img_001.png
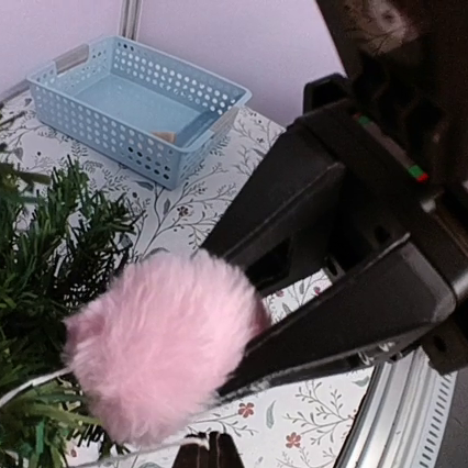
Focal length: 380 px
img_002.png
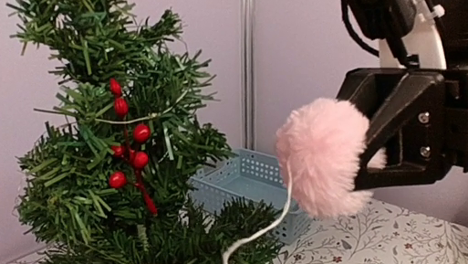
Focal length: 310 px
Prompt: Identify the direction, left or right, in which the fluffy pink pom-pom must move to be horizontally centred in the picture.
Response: left

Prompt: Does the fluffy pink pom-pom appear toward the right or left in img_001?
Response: left

